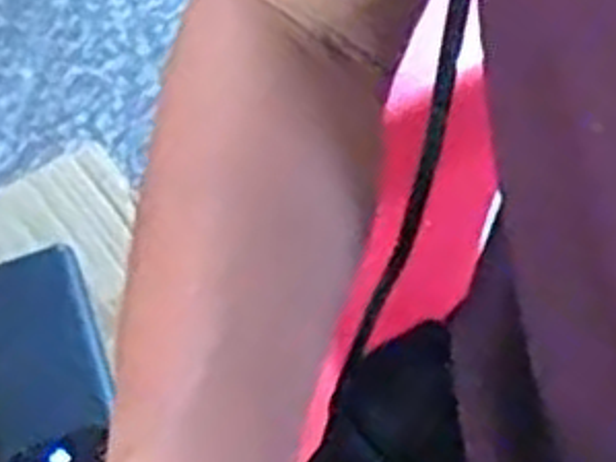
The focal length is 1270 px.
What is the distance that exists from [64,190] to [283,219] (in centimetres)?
51.5

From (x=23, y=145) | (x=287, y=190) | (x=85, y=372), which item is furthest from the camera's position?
(x=23, y=145)

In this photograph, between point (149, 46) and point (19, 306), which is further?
point (149, 46)

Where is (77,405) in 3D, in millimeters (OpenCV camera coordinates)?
(-127, 96, 725)

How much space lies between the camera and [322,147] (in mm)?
334

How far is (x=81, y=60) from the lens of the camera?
43.94 inches

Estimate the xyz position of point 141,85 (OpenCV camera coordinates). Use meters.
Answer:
(-0.142, -0.124, 1.101)

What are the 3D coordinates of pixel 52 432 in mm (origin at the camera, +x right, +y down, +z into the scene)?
(-139, 110, 717)

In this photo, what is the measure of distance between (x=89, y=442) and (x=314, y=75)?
418 mm

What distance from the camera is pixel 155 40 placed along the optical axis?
44.50 inches

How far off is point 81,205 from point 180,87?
1.545 feet

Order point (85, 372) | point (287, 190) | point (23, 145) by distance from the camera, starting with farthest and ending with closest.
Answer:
point (23, 145) → point (85, 372) → point (287, 190)

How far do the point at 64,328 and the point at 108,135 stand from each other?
33.7 cm

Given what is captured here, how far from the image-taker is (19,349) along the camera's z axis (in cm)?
74.5

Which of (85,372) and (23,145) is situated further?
(23,145)

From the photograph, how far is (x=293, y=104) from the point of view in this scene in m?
0.336

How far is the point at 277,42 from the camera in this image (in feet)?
1.126

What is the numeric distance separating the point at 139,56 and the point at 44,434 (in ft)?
1.570

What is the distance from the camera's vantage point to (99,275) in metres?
0.774

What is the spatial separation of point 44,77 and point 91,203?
335mm

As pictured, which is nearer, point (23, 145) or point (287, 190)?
point (287, 190)

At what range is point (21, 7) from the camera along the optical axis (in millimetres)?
1145

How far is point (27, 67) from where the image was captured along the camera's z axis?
1.114m
